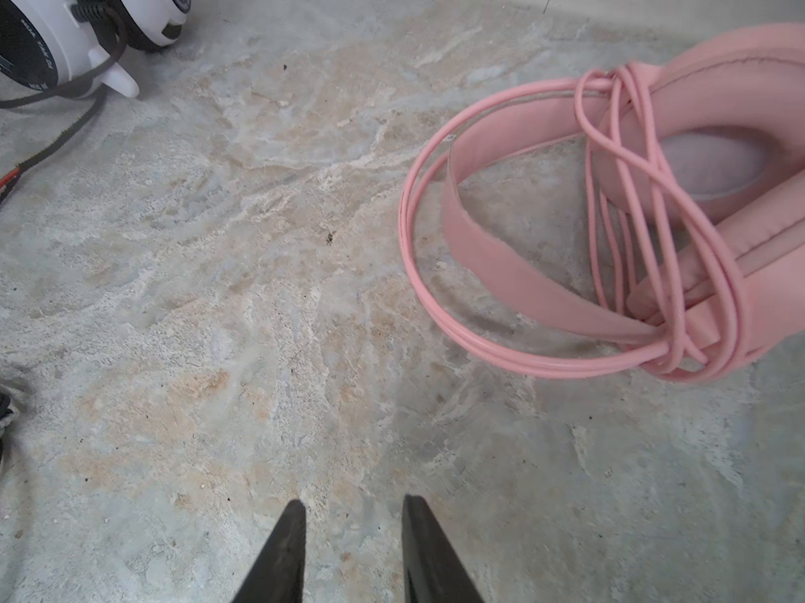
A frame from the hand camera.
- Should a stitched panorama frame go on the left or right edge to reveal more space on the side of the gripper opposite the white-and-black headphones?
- right
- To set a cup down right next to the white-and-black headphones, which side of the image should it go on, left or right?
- left
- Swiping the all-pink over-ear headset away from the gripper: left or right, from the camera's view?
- right
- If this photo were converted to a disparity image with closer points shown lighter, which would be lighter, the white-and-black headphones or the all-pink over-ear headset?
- the all-pink over-ear headset
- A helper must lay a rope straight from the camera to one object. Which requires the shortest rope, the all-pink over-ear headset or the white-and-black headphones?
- the all-pink over-ear headset
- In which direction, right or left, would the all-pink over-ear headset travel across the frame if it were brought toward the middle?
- left
